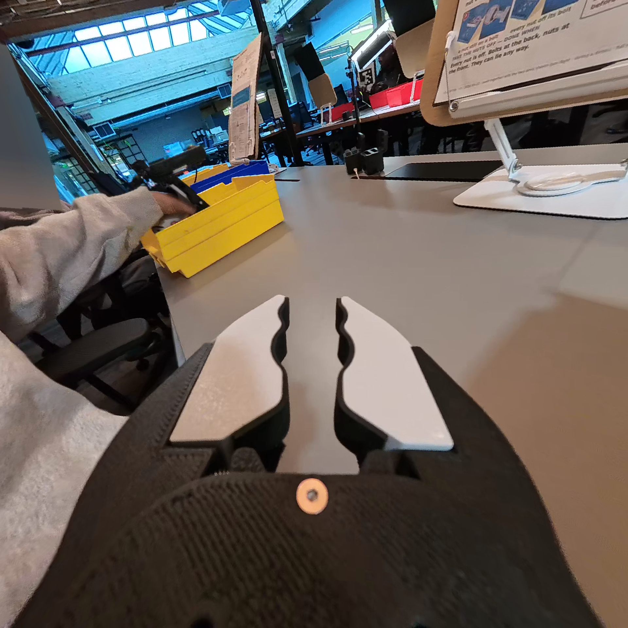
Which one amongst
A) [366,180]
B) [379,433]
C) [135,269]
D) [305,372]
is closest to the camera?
[379,433]

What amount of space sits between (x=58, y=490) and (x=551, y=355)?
0.390 metres

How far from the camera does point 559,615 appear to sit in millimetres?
38

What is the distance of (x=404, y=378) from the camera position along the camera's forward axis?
8.2 cm

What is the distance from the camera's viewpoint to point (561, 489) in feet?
0.474

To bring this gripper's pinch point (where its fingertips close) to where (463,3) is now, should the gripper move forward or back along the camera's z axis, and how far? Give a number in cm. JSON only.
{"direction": "forward", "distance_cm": 18.5}

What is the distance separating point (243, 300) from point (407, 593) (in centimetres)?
39.4

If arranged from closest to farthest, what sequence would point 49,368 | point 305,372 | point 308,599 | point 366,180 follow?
point 308,599 < point 305,372 < point 49,368 < point 366,180

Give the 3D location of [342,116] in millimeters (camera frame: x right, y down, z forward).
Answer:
(267, -1825, 2432)

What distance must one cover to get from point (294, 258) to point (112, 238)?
0.338m

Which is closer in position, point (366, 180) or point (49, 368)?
point (49, 368)

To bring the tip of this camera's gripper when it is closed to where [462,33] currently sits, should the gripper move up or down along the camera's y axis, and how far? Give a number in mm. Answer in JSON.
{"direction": "up", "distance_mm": 351}

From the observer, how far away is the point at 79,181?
15.876 ft

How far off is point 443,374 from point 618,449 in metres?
0.159

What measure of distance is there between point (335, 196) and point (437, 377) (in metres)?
0.679

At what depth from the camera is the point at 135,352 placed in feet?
4.549

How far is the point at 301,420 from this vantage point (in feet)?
0.730

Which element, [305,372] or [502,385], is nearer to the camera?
[502,385]

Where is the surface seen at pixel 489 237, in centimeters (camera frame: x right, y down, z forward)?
(23.0, -10.0, 34.6)

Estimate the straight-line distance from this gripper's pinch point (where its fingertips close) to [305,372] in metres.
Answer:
0.133

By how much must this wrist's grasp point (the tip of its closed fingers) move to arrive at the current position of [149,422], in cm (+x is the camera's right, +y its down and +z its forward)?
(-4.2, 3.5, -7.8)

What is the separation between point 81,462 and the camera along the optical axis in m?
0.224

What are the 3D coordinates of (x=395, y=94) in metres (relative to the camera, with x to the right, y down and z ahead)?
(0.601, -1.625, 1.949)

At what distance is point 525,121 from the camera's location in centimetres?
200.4

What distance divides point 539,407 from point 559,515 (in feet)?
0.208

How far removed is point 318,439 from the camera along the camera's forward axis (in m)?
0.206

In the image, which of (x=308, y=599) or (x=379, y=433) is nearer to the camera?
(x=308, y=599)
